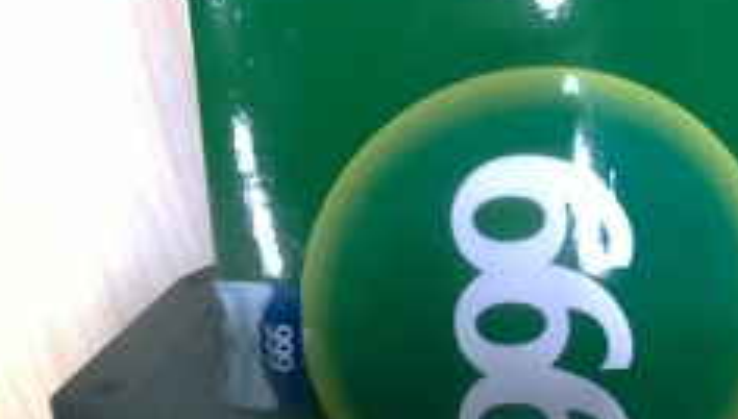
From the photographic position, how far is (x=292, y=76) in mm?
76

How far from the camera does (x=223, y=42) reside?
7.7 centimetres

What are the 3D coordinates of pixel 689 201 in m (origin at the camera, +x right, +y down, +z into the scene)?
(0.035, -0.001, 0.069)

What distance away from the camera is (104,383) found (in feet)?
0.234

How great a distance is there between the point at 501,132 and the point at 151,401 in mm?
45

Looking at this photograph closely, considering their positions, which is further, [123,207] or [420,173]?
[123,207]

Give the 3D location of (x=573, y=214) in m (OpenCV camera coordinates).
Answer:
(0.022, 0.000, 0.071)

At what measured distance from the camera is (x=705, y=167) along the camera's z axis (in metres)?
0.069

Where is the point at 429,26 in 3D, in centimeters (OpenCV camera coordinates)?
(0.7, -1.9, 7.3)

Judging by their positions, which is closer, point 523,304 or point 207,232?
point 523,304

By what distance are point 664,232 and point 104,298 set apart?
18.3 cm

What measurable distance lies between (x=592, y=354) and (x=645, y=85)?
0.030m

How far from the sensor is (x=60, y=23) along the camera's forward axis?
20.1 cm

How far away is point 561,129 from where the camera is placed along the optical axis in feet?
0.232

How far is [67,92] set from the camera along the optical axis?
0.671 ft

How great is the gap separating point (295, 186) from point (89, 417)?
0.101 ft

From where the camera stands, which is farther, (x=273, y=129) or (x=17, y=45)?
(x=17, y=45)

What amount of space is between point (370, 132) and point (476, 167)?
12 mm

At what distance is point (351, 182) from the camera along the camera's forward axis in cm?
7.6

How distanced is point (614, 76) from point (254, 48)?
38 mm

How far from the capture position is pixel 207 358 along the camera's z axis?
0.265 feet
